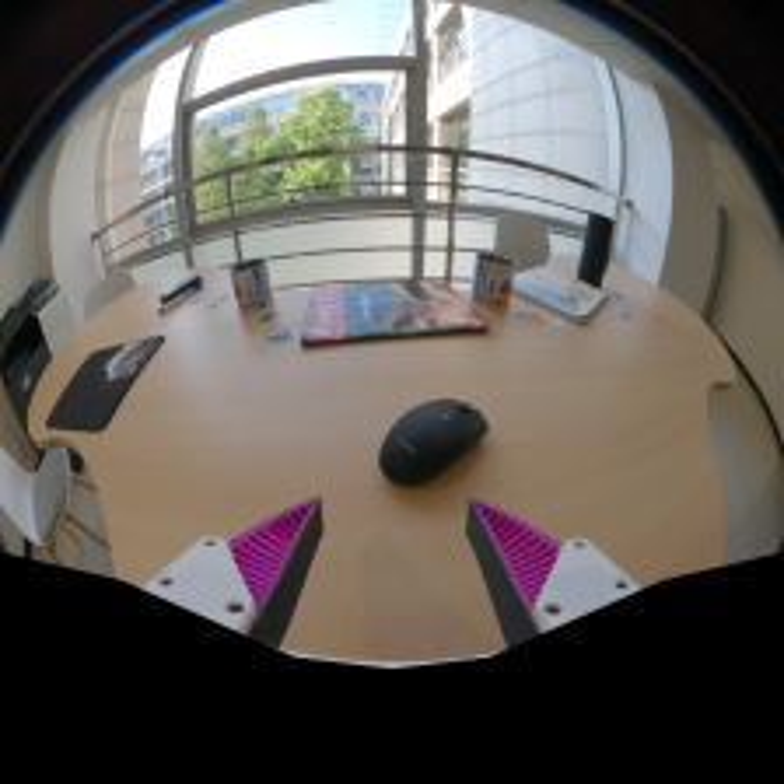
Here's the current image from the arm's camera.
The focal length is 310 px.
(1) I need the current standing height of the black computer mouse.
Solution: Its top is 3.8cm up.
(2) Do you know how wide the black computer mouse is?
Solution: 5.7cm, roughly.
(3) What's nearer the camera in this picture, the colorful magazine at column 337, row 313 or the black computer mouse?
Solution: Going with the black computer mouse.
